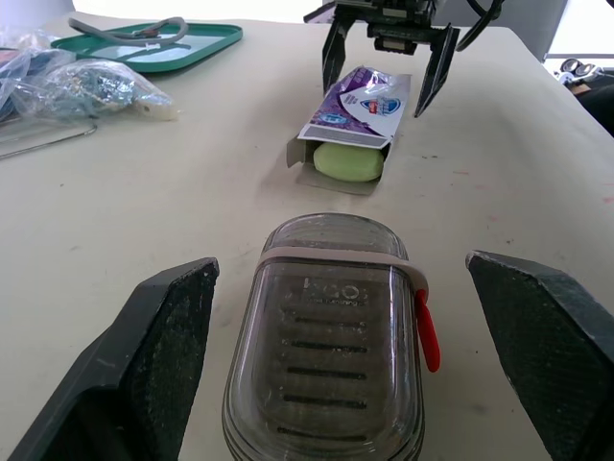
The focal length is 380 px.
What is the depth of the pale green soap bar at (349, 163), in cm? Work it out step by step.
Real size ≈ 4.6 cm
Opposite edges: (313, 159), (382, 168)
Apparent size = sqrt((382 - 313)^2 + (168 - 159)^2) = 70 px
Depth = focal length * real size / apparent size = 380 * 4.6 / 70 = 25.0 cm
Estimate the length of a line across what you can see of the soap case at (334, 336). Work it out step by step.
Real size ≈ 7.3 cm
Opposite edges: (238, 336), (436, 336)
Apparent size = 436 - 238 = 198 px
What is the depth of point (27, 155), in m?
0.315
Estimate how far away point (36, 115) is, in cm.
34.6
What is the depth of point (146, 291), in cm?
7.3
